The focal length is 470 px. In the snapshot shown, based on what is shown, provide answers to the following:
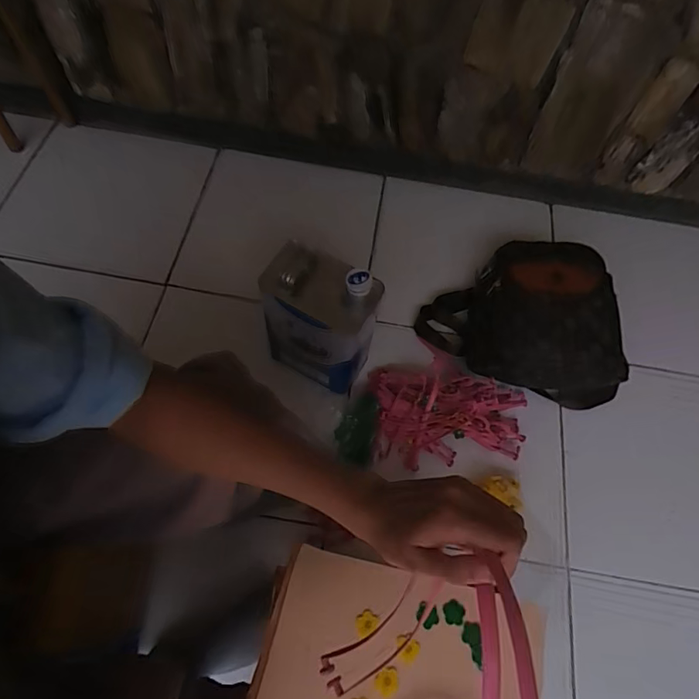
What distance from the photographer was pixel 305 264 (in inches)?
27.31

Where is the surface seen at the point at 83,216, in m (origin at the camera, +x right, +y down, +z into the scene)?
(-0.670, -0.335, 1.174)

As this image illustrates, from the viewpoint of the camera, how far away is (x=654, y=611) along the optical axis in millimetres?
735

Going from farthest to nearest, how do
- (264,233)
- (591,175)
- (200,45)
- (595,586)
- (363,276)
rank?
1. (264,233)
2. (591,175)
3. (200,45)
4. (595,586)
5. (363,276)

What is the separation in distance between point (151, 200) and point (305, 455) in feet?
3.400

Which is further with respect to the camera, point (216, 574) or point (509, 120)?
point (509, 120)

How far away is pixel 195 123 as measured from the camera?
39.77 inches

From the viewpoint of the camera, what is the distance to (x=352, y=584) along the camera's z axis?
50.1cm

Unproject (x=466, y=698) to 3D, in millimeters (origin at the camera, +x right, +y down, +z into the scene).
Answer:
(115, 342, 457)

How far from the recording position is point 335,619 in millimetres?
487

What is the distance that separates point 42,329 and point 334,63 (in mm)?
814

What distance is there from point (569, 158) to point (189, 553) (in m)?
1.036

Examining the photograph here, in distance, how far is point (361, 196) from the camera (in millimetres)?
1094

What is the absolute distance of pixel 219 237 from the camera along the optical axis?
1.335 metres

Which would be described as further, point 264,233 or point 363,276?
point 264,233

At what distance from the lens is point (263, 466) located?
1.161 ft

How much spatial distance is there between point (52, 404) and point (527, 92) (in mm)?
948

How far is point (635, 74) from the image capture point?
0.827 meters

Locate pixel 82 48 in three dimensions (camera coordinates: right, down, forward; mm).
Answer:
(-522, -589, 913)

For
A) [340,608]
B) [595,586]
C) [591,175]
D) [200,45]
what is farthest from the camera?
[591,175]

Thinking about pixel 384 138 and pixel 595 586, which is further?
pixel 384 138

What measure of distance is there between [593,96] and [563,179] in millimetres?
179

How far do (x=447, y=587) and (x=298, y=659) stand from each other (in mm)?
170
